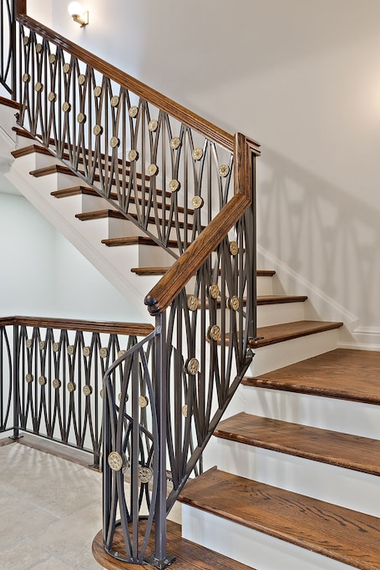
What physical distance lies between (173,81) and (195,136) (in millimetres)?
610

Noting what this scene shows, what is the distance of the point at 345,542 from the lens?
1.45m

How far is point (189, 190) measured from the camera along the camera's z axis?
4133 millimetres

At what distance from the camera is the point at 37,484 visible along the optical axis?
274 cm

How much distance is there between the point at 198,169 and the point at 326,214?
1251mm

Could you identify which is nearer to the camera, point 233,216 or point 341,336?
point 233,216

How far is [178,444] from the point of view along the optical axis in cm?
170

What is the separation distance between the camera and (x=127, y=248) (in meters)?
2.79

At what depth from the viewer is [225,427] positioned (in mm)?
1994

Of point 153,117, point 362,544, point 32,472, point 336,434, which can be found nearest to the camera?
point 362,544

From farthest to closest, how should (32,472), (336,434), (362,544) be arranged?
(32,472) > (336,434) > (362,544)

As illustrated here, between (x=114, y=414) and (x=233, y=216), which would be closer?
(x=114, y=414)

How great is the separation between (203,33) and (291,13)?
81 cm

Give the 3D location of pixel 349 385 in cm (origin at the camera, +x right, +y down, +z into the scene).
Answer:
(71, 45, 206)

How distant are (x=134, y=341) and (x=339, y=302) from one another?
1511 mm

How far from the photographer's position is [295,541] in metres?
1.47

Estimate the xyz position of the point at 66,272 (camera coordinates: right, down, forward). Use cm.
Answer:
(-137, -13, 517)

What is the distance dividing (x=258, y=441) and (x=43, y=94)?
287cm

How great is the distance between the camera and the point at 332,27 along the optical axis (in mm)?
3310

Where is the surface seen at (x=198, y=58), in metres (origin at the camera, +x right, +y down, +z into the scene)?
(0.07, -1.94, 3.99)

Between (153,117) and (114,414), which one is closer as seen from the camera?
(114,414)

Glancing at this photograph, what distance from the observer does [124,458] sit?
1622mm

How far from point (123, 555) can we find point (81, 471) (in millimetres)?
1363
